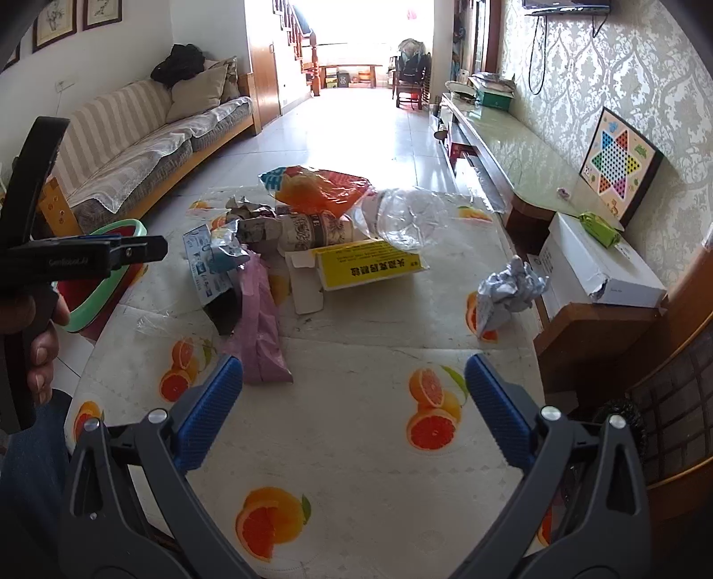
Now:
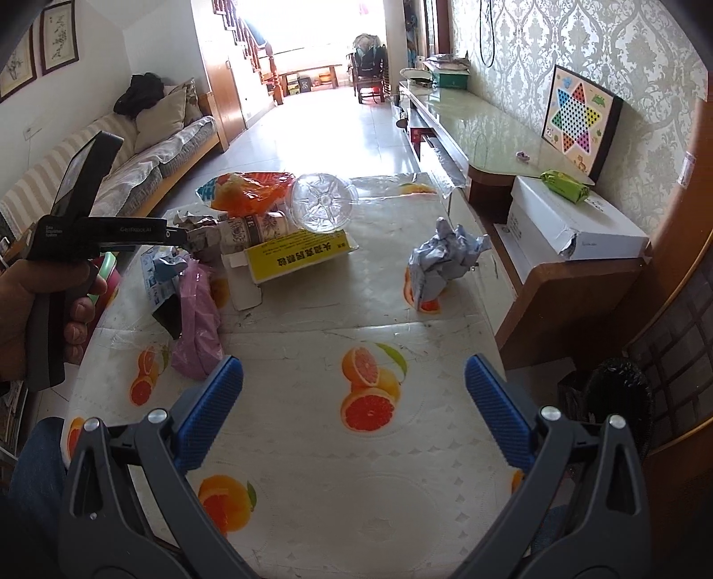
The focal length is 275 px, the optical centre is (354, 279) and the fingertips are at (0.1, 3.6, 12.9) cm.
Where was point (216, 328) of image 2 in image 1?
[277, 332]
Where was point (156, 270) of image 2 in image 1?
[213, 259]
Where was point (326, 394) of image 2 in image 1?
[391, 412]
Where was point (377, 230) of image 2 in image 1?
[439, 251]
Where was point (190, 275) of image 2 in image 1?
[251, 271]
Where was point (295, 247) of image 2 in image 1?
[370, 259]
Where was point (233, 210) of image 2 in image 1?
[298, 205]
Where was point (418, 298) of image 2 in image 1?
[483, 327]
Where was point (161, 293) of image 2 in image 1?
[214, 285]
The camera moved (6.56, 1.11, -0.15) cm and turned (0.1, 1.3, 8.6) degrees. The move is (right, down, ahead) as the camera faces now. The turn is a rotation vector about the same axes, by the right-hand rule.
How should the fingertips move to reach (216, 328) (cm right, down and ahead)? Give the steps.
Same point in image 1: (277, 332)
Lens distortion: too large to triangulate
Depth ≈ 23.9 cm
Right of the camera ≈ -13.4 cm
Down from the camera ≈ 4.8 cm
Offset = (right, down, depth) - fingertips = (-13.4, 4.8, 23.9) - (0.1, 3.6, 12.9) = (-13.5, 1.2, 11.0) cm
Is that point where the fingertips would close? no
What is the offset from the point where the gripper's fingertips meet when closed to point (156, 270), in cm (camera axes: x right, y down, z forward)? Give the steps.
Same point in image 1: (213, 259)
Lens distortion: too large to triangulate
Depth ≈ 22.6 cm
Right of the camera ≈ -20.1 cm
Down from the camera ≈ -0.9 cm
Offset = (right, down, depth) - fingertips = (-20.1, -0.9, 22.6) - (0.1, 3.6, 12.9) = (-20.2, -4.5, 9.7) cm
Is that point where the fingertips would close? no
